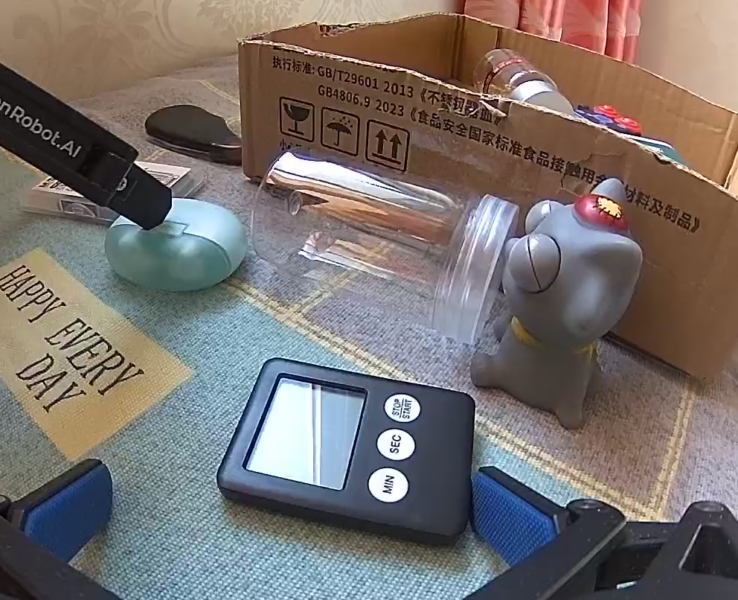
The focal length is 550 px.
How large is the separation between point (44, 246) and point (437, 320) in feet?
0.609

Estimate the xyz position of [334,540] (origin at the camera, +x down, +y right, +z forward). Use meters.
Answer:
(0.065, -0.008, 0.140)

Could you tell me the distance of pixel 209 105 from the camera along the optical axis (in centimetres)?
36.6

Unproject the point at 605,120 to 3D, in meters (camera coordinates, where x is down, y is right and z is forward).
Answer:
(-0.117, 0.157, 0.325)

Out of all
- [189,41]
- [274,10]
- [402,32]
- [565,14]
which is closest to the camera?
[402,32]

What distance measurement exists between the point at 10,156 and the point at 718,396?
42.2cm

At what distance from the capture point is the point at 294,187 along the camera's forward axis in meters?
0.200

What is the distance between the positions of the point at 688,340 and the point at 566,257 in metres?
0.085

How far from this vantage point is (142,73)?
435mm

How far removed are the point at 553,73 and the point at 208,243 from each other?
0.326 metres

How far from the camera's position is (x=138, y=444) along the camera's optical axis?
0.512 ft

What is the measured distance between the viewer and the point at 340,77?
0.225 meters

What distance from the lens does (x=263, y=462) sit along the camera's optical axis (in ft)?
0.484

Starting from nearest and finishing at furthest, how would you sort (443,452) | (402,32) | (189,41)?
(443,452) < (402,32) < (189,41)

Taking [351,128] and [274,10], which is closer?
[351,128]

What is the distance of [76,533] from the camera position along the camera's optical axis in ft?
0.332

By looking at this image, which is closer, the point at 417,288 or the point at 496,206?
the point at 496,206

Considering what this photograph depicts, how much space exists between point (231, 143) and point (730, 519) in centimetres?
30.0

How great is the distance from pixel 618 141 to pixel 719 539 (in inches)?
5.51

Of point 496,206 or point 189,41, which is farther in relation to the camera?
point 189,41

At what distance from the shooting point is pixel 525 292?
164mm

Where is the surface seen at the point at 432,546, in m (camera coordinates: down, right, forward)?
(0.067, 0.019, 0.142)

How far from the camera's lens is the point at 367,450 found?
154 millimetres
